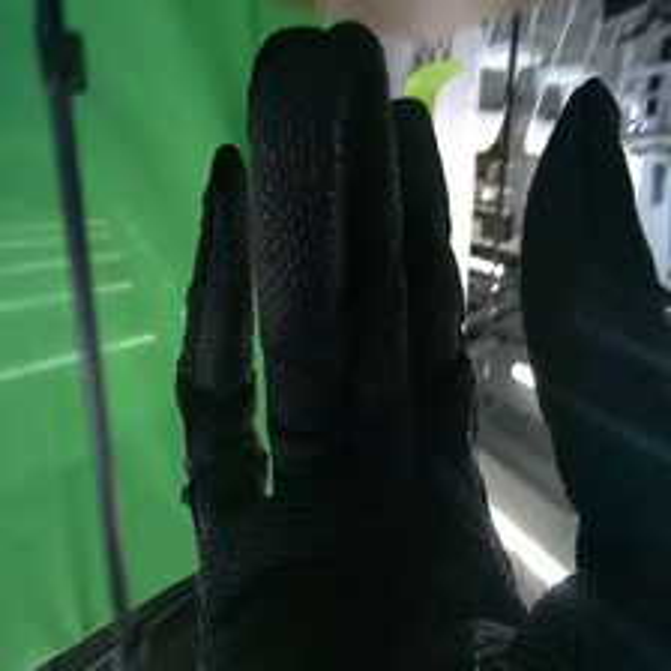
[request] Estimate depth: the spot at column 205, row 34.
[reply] ~1069 millimetres
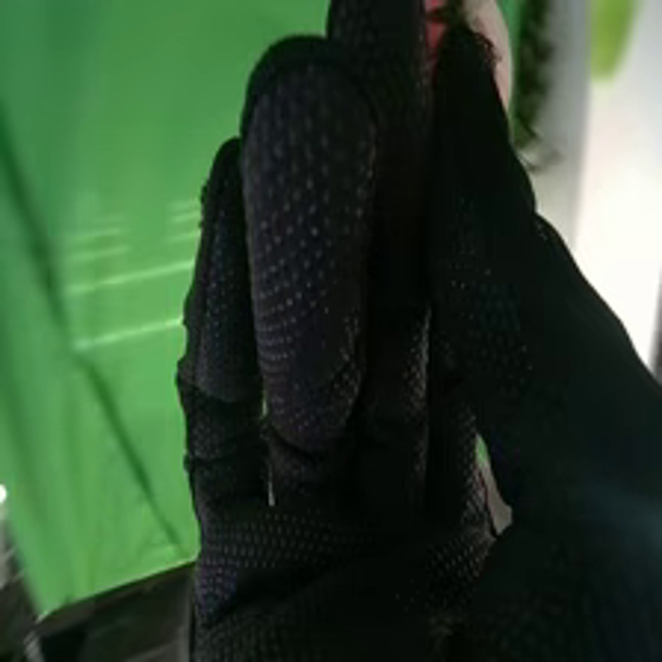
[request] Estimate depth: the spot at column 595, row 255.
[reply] ~2677 millimetres
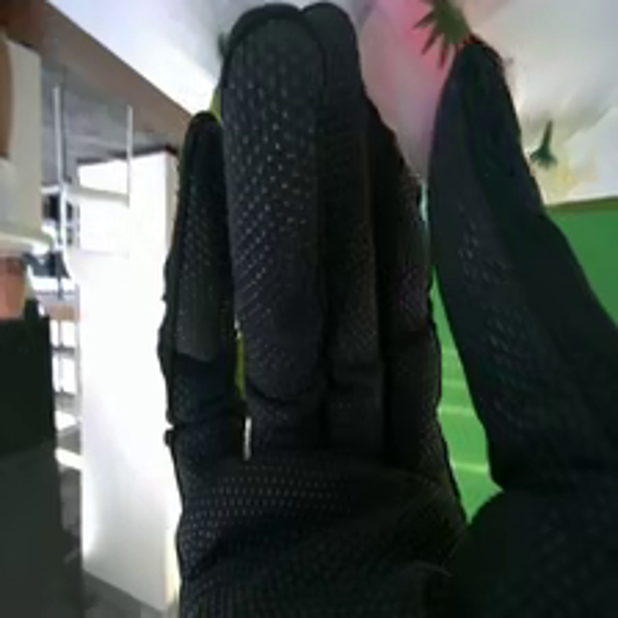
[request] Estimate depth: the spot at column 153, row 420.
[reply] ~2810 millimetres
